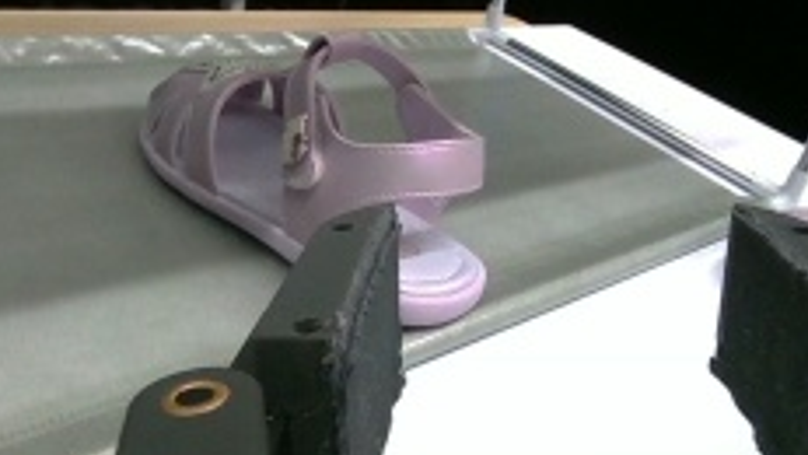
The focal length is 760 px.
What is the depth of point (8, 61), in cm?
34.5
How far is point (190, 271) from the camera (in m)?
0.257
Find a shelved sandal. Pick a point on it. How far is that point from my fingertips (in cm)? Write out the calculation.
Where the fingertips would meet: at (561, 264), depth: about 11.4 cm
Shelved sandal: at (246, 145), depth: about 32.7 cm
Forward = object depth - fingertip depth = 32.7 - 11.4 = 21.3 cm
Right of the fingertips: about -11.7 cm
Down from the fingertips: about -3.7 cm
Straight-line distance = sqrt(forward^2 + right^2 + down^2) = sqrt(21.3^2 + (-11.7)^2 + (-3.7)^2) = 24.6 cm
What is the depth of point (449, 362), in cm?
25.5
